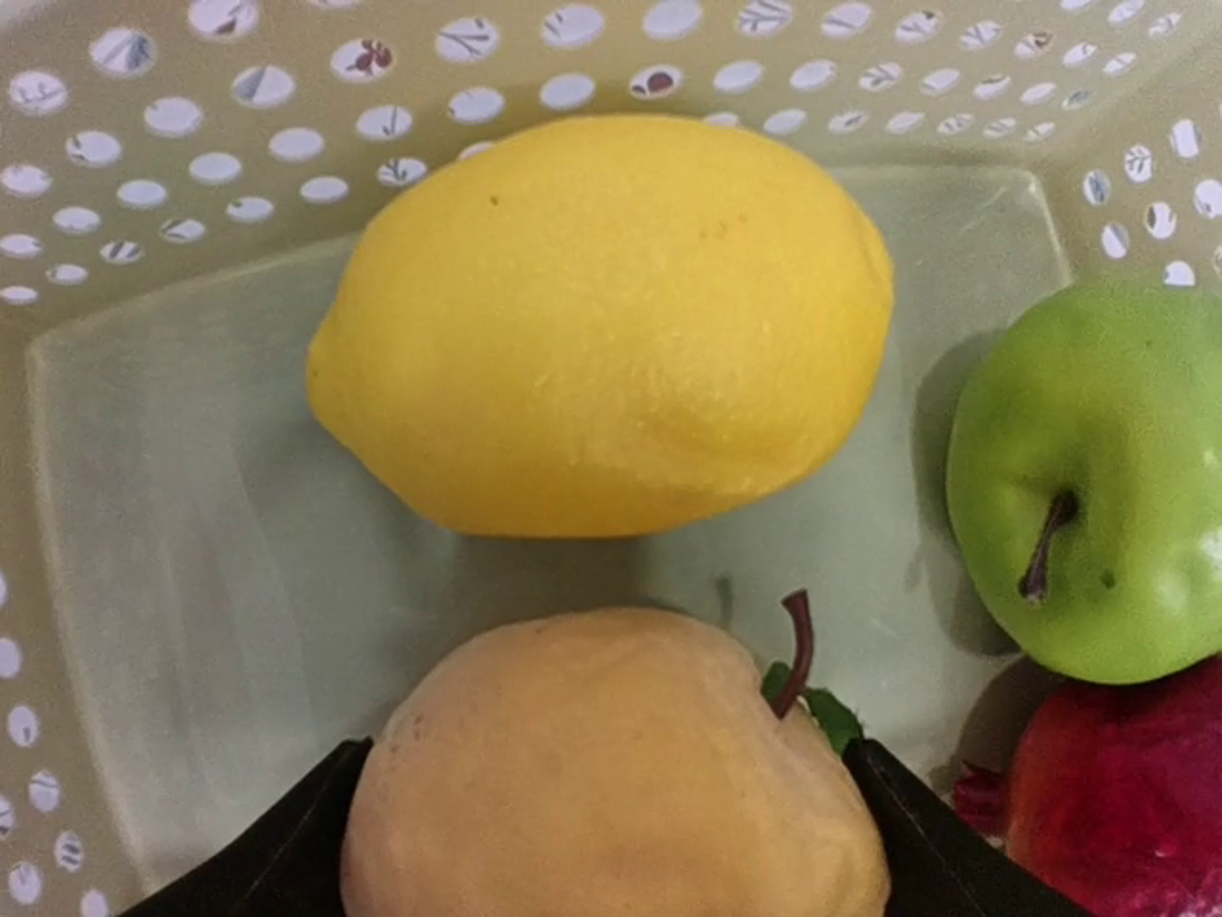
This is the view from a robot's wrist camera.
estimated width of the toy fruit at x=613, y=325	0.05 m
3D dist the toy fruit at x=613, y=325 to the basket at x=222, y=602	0.10 m
